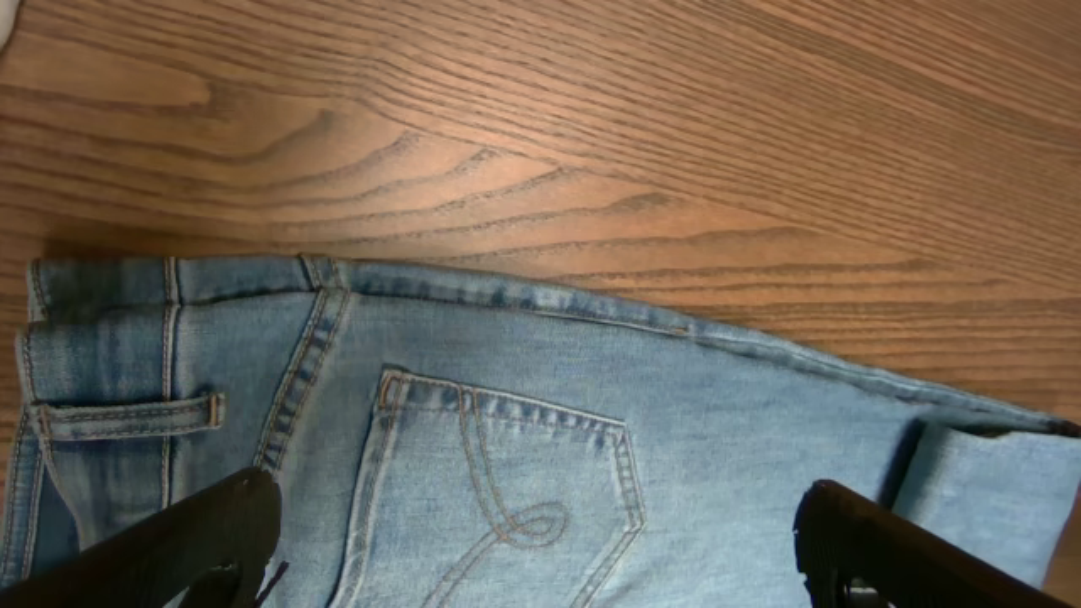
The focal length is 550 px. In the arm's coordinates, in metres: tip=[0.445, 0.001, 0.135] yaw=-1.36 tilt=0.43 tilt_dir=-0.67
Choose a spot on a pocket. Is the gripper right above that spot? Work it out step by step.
Pocket: at (497, 521)
Spot straight below the gripper: (423, 325)
Error right in the image ≈ 0.029 m
Error up in the image ≈ -0.092 m
Image right, in the arm's axes = (cos(yaw), sin(yaw)) = (cos(-1.36), sin(-1.36)) = (0.209, -0.978)
Image up, in the arm's axes = (-sin(yaw), cos(yaw)) = (0.978, 0.209)
Move = error right × image right + error up × image up = 0.029 × (0.209, -0.978) + (-0.092) × (0.978, 0.209) = (-0.084, -0.048) m
New position = tip + move = (0.445, 0.001) + (-0.084, -0.048) = (0.361, -0.047) m
Length of the move = √((-0.084)² + (-0.048)²) = 0.097 m
Lined up (within 0.02 m)? 0.097 ≥ 0.02, so no
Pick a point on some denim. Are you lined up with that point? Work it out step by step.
Denim: at (537, 445)
Spot straight below the gripper: (423, 325)
Error right in the image ≈ 0.050 m
Error up in the image ≈ -0.060 m
Image right, in the arm's axes = (cos(yaw), sin(yaw)) = (cos(-1.36), sin(-1.36)) = (0.209, -0.978)
Image up, in the arm's axes = (-sin(yaw), cos(yaw)) = (0.978, 0.209)
Move = error right × image right + error up × image up = 0.050 × (0.209, -0.978) + (-0.060) × (0.978, 0.209) = (-0.048, -0.061) m
New position = tip + move = (0.445, 0.001) + (-0.048, -0.061) = (0.397, -0.060) m
Length of the move = √((-0.048)² + (-0.061)²) = 0.078 m
Lined up (within 0.02 m)? 0.078 ≥ 0.02, so no
